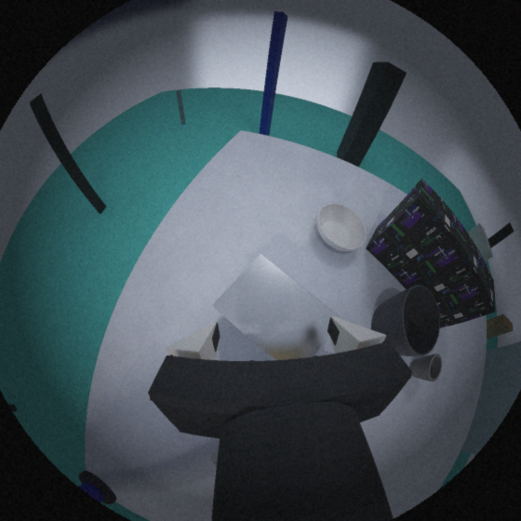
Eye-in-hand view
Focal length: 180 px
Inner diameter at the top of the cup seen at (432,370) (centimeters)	3.8cm
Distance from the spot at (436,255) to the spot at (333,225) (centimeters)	18.5cm
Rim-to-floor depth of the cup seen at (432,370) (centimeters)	4.8cm
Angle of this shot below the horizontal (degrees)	65 degrees
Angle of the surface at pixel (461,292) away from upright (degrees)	0 degrees
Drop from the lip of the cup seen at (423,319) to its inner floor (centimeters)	6.6cm
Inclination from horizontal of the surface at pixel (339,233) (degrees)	0 degrees
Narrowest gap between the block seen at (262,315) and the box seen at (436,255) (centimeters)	16.6cm
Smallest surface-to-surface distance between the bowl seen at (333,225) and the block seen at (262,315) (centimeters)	10.3cm
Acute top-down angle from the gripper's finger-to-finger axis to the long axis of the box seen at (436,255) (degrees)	45 degrees
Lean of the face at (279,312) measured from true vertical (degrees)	90 degrees
